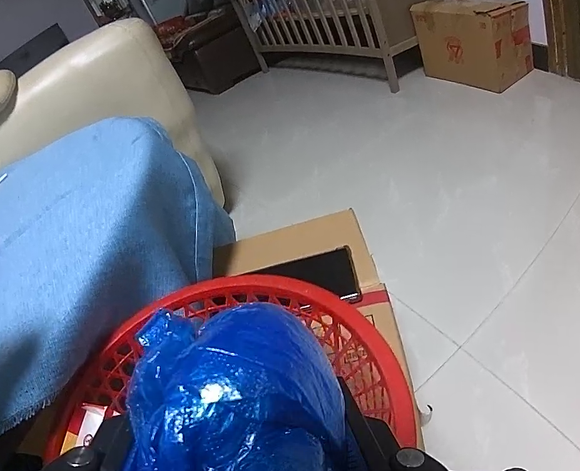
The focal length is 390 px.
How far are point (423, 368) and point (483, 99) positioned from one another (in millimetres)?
1303

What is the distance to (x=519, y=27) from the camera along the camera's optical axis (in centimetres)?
141.7

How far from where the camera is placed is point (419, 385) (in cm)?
72.5

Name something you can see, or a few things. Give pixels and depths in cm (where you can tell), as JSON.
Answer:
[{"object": "red mesh basket", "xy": [296, 303]}, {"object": "flat cardboard box", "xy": [315, 247], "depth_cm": 45.7}, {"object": "crumpled blue plastic bag", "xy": [240, 435], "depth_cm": 6.6}]

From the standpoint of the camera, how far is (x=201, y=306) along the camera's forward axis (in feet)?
0.910

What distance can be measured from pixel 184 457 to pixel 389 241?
1041 mm

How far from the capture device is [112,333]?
265 millimetres

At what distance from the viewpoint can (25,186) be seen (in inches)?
21.41

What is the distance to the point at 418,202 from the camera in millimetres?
1135

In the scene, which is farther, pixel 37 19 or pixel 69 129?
pixel 37 19

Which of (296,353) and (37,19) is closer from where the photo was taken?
(296,353)

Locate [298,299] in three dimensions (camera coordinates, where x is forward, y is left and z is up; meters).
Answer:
(0.247, -0.006, -0.041)

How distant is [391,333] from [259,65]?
2.711 metres

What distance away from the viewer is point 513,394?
24.94 inches

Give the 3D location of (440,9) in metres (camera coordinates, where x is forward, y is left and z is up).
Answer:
(1.459, -0.718, 1.052)

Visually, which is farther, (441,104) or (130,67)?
(441,104)

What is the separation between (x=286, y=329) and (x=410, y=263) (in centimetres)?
93.8

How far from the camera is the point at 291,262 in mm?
447
